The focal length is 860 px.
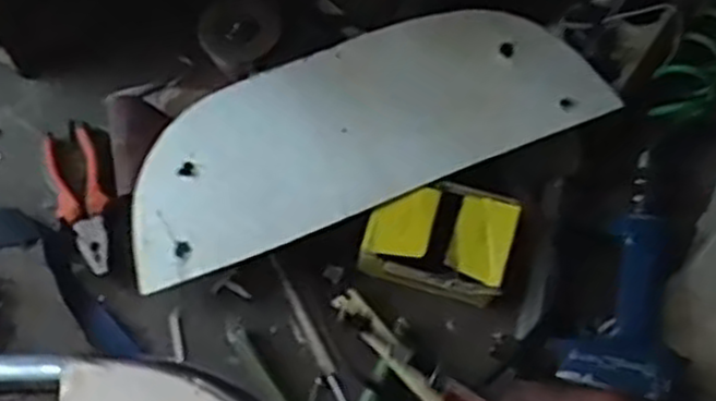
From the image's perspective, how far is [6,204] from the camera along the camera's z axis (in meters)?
0.76

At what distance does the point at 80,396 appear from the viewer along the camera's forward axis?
0.44m

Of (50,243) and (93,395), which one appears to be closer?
(93,395)

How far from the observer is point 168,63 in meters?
0.86

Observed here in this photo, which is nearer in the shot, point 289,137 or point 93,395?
point 93,395

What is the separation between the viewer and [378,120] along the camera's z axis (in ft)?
2.48

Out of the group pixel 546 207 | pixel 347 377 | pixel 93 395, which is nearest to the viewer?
pixel 93 395

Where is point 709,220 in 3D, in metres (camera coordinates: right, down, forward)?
(0.316, 0.018, 0.814)

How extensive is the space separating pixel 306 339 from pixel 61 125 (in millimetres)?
323

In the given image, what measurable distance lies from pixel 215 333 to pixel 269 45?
0.26 meters

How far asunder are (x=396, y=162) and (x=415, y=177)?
2.0cm

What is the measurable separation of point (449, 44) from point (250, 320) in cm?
30.8

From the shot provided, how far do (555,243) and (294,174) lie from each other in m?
0.23

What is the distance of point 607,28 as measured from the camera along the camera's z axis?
2.843 ft

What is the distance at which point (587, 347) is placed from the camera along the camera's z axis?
69.8cm

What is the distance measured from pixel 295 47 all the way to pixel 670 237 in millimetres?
378

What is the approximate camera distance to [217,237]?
709mm

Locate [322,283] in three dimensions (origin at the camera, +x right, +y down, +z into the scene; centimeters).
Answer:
(-3.1, 7.2, 74.6)

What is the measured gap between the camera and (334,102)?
75.3 centimetres

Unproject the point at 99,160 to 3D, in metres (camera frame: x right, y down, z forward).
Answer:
(-0.236, -0.037, 0.770)

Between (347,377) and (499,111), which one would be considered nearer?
(347,377)

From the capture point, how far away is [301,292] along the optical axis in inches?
29.33

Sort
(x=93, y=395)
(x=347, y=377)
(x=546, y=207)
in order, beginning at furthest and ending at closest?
1. (x=546, y=207)
2. (x=347, y=377)
3. (x=93, y=395)
